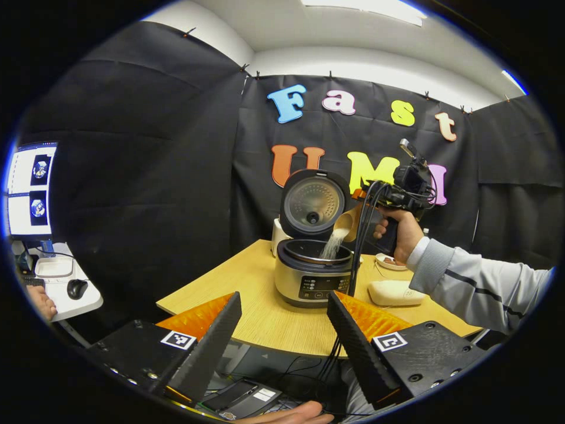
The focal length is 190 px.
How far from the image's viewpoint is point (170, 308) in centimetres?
31.4

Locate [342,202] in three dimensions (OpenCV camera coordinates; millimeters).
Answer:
(197, -36, 590)

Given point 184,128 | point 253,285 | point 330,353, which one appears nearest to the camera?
point 330,353

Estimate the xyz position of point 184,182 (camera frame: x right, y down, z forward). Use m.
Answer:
(-0.482, -0.161, 0.823)

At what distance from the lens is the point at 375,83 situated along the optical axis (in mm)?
875

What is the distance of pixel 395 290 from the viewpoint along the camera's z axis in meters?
0.425

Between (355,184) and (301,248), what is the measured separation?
0.668 metres

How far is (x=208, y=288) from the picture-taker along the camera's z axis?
443 millimetres

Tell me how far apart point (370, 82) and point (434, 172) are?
81.3 centimetres

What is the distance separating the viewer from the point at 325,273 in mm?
397

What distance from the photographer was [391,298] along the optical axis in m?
0.405

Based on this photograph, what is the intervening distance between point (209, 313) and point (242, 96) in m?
1.365

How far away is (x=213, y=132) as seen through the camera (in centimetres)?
90.9

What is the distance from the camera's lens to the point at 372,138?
0.962 metres

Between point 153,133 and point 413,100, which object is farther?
point 413,100

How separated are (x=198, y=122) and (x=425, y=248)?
1.076m

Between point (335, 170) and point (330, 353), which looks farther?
point (335, 170)

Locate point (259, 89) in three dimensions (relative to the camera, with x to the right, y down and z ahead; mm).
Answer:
(-170, -965, 1043)

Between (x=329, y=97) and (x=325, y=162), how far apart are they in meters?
0.530

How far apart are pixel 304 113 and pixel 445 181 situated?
1016mm

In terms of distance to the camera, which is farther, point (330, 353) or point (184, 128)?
point (184, 128)

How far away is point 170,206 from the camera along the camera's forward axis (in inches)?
30.51

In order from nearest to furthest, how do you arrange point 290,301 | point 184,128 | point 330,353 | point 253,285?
1. point 330,353
2. point 290,301
3. point 253,285
4. point 184,128
